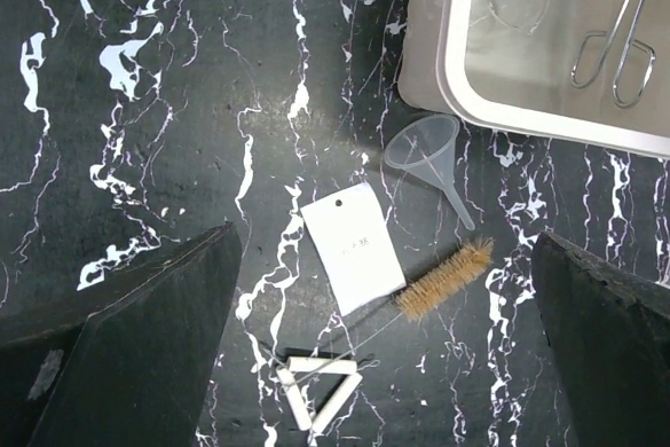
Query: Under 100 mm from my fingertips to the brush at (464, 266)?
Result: No.
